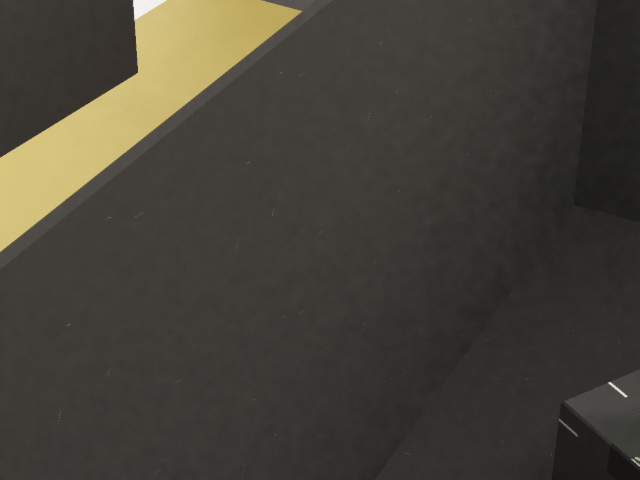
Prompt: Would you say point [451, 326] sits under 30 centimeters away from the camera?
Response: nope

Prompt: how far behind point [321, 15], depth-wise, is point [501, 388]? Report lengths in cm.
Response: 20.0 centimeters

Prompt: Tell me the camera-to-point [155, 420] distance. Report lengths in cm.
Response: 40.3 centimeters

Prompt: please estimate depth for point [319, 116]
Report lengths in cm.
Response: 44.6 centimeters

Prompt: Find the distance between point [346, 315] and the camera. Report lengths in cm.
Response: 50.9 centimeters

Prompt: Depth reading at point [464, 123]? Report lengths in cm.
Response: 56.6 centimeters

